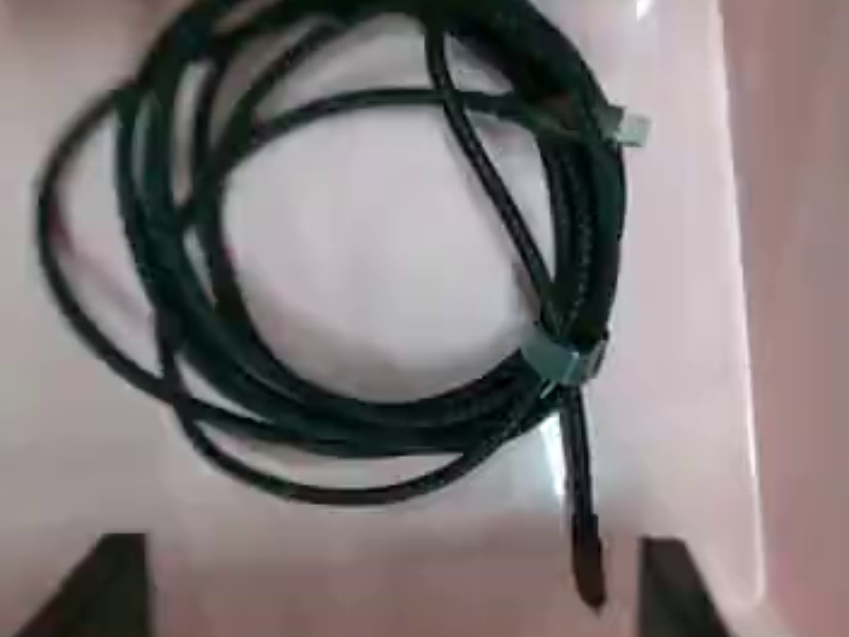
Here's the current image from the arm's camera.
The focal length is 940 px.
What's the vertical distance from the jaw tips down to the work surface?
The drop is 4.8 inches.
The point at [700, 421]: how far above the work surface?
Its height is 0.0 inches.
